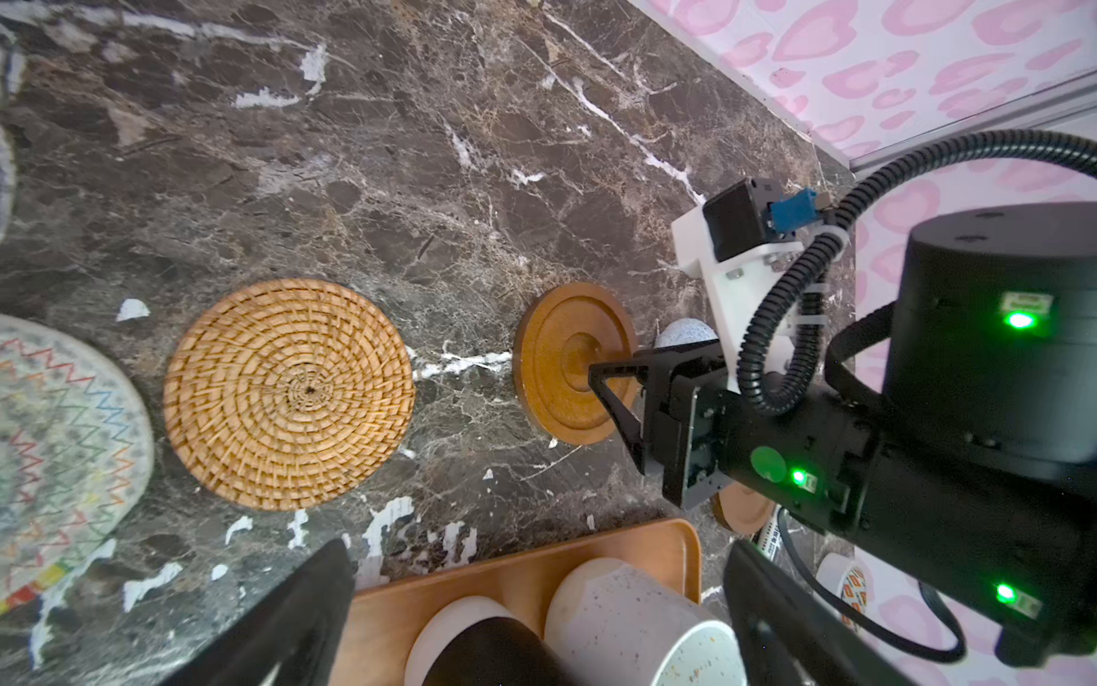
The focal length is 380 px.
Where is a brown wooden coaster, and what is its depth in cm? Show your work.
Pixel: (576, 330)
Endpoints: (551, 434), (591, 283)
Size in pixels = √((591 - 551)² + (434 - 283)²) = 156 px
Actual size ≈ 10.5 cm
Depth = focal length × actual size / size in pixels = 380 × 10.5 / 156 = 25.6 cm
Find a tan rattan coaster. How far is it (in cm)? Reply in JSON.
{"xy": [287, 384], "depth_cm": 18.8}
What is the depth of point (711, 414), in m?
0.187
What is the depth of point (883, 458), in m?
0.143
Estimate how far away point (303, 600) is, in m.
0.074
